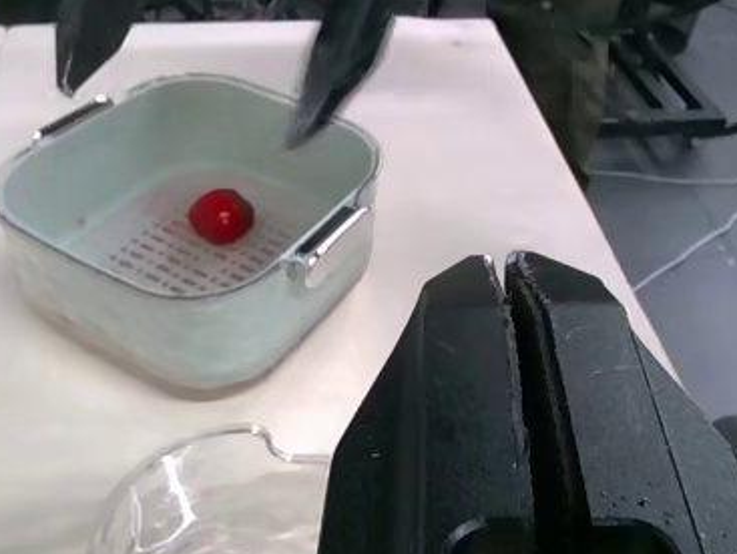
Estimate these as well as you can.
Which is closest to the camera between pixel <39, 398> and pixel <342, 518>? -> pixel <342, 518>
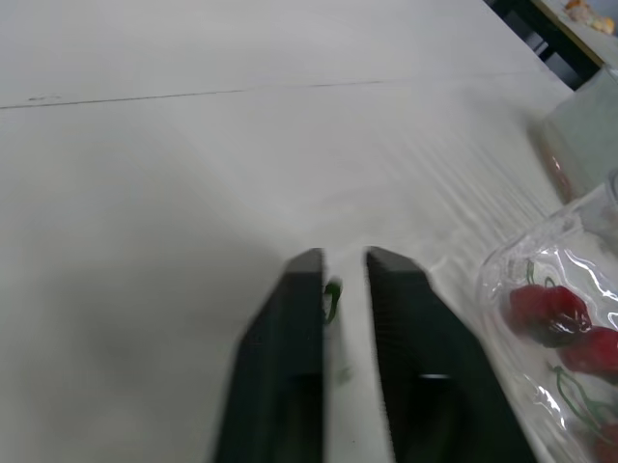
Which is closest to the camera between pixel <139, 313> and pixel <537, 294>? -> pixel <139, 313>
